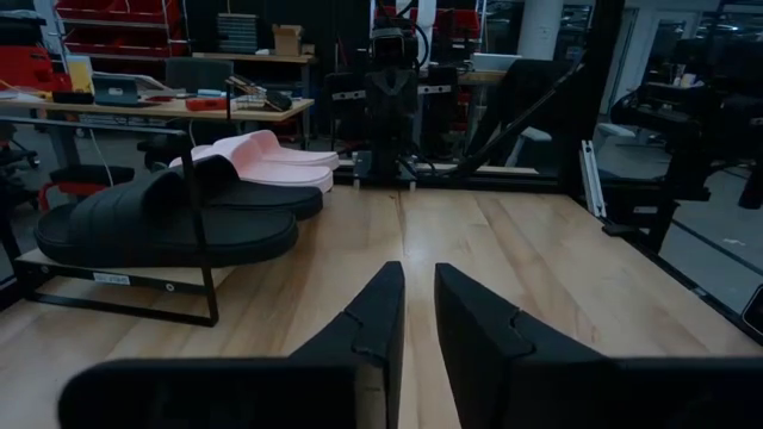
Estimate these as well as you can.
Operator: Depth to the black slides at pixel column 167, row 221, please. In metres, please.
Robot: Approx. 0.376 m
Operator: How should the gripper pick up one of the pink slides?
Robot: Grip it gently by the strap or the edge of the sole so the soft material isn't squashed, then lift it clear of the rack.
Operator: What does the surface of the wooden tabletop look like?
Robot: It has a light wood grain with long planks in varying pale and tan tones.
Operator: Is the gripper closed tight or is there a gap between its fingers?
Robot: There is a gap between the gripper's two fingers.
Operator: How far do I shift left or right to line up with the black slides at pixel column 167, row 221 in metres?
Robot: Left by 0.223 m
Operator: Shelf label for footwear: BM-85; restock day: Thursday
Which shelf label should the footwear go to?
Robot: BM-85
